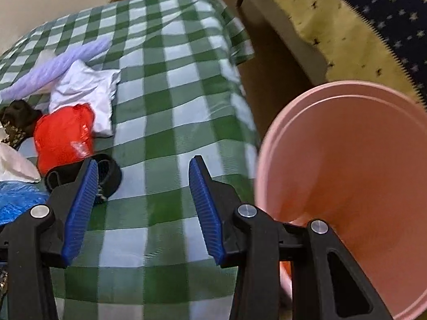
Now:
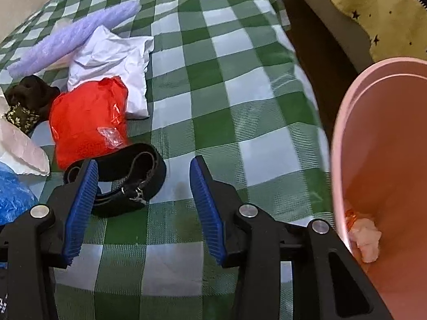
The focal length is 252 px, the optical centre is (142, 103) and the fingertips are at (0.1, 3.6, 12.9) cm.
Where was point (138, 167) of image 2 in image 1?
[99, 171]
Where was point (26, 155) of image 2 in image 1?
[22, 168]
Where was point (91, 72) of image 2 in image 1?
[68, 98]
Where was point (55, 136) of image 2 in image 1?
[38, 148]
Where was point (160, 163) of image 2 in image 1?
[116, 170]
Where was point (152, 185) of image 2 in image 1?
[109, 186]
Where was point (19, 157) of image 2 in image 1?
[18, 172]
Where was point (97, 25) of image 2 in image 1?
[74, 59]
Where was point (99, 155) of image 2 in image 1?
[70, 163]
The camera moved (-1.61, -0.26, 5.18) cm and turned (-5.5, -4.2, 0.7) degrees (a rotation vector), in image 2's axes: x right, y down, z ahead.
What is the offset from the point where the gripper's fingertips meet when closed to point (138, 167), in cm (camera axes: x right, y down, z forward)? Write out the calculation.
Same point in image 1: (99, 171)
Lens distortion: small
With the camera's turn undone = (99, 171) rotated by (5.5, 4.2, -0.7) degrees = (119, 145)
Parallax in y = 145 − 167 = -22 px
Pixels from centre = 145 − 103 = 42 px
Depth = (focal length × move down − pixels from centre × move ahead) ÷ parallax = (252 × (-0.26) − 42 × 5.18) ÷ (-22) = (-65.52 − 217.56) ÷ (-22) = -283.08 ÷ (-22) = 12.9 cm
Right of the camera = (x − centre x) × depth ÷ focal length = (138 − 142) × 12.9 ÷ 252 = -0.2 cm
Down from the camera = (y − centre y) × depth ÷ focal length = (167 − 103) × 12.9 ÷ 252 = 3.3 cm
Offset = (right, down, depth) − fingertips = (-0.2, 3.3, 12.9) − (0.1, 3.6, 12.9) = (-0.3, -0.3, 0.0) cm
Would closing now pinch that exact spot? yes
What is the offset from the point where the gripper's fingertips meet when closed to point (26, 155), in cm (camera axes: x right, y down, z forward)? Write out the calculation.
Same point in image 1: (22, 168)
Lens distortion: too large to triangulate
Estimated depth ≈ 17.1 cm
Right of the camera ≈ -8.7 cm
Down from the camera ≈ 3.8 cm
Offset = (right, down, depth) − fingertips = (-8.7, 3.8, 17.1) − (0.1, 3.6, 12.9) = (-8.8, 0.2, 4.2) cm
Would closing now pinch that exact spot? no
